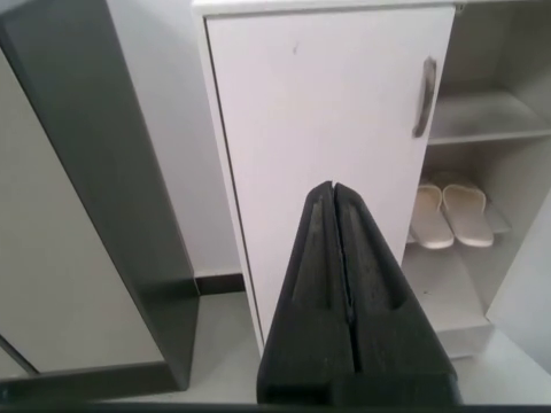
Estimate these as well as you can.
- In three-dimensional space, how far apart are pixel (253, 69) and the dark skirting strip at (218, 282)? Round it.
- 0.68 metres
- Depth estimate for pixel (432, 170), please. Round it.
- 0.76 metres
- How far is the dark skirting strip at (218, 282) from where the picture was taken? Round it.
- 0.96 metres
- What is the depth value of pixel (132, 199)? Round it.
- 0.61 metres
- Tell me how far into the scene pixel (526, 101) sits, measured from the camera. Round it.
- 0.58 metres
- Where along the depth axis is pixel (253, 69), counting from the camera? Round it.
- 0.38 metres
